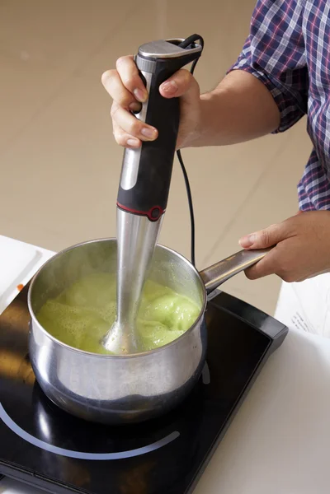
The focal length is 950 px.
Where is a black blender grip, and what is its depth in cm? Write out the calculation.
Position in the image: (158, 148)
Endpoints: (143, 214), (170, 58)
Span in the image = √((170 - 143)² + (214 - 58)²) = 158 px
True span ≈ 16.5 cm
Depth = focal length × true span / span in the image = 950 × 16.5 / 158 = 99.2 cm
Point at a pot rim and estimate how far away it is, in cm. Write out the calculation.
Position in the image: (105, 354)
Endpoints: (27, 298), (205, 308)
Span in the image = √((205 - 27)² + (308 - 298)²) = 178 px
True span ≈ 18.6 cm
Depth = focal length × true span / span in the image = 950 × 18.6 / 178 = 99.3 cm
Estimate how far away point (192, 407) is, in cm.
107.1
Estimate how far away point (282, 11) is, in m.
1.364
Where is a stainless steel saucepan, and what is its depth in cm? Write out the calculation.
Position in the image: (125, 372)
Endpoints: (44, 392), (266, 250)
Span in the image = √((266 - 44)² + (392 - 250)²) = 264 px
True span ≈ 27.8 cm
Depth = focal length × true span / span in the image = 950 × 27.8 / 264 = 100.0 cm
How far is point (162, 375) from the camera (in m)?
0.988
